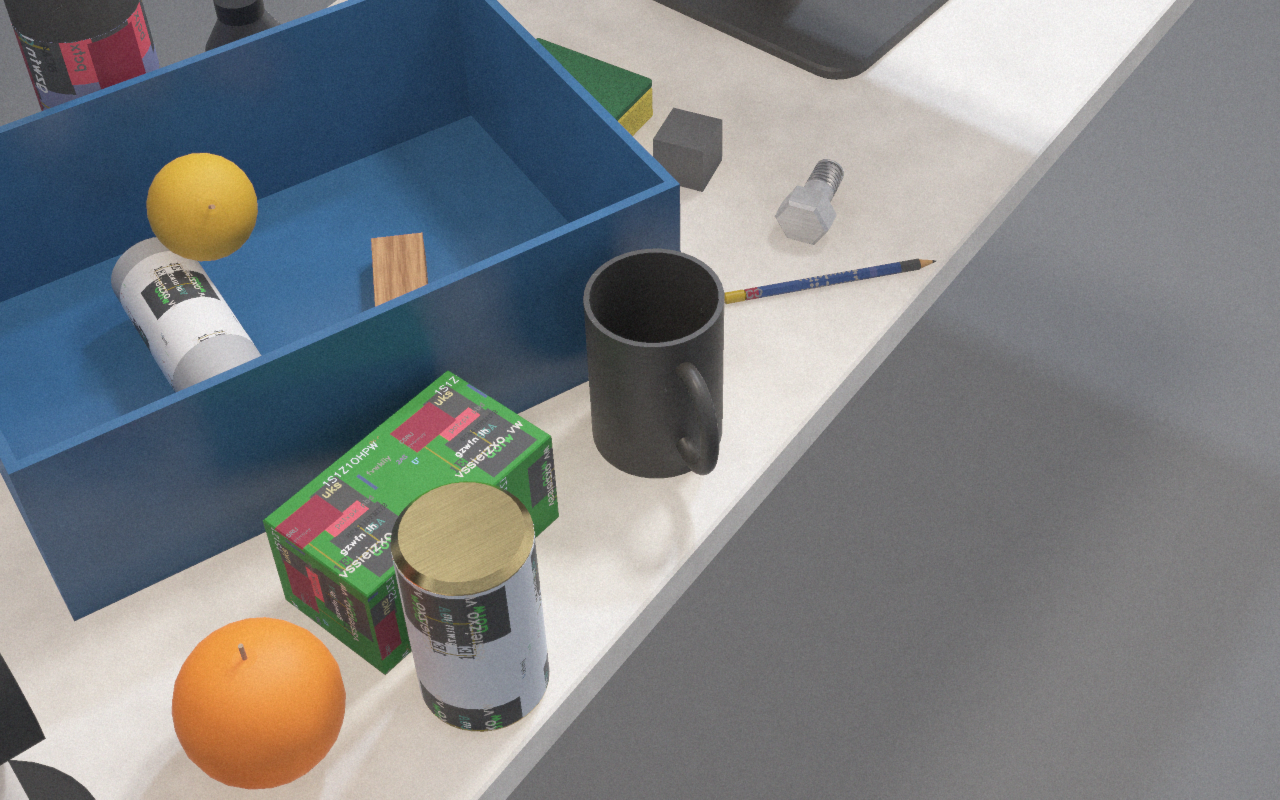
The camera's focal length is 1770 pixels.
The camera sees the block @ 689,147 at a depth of 113 centimeters.
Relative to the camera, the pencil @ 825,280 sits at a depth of 108 centimeters.
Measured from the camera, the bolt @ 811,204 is 109 centimeters away.
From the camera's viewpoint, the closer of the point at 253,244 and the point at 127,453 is the point at 127,453.
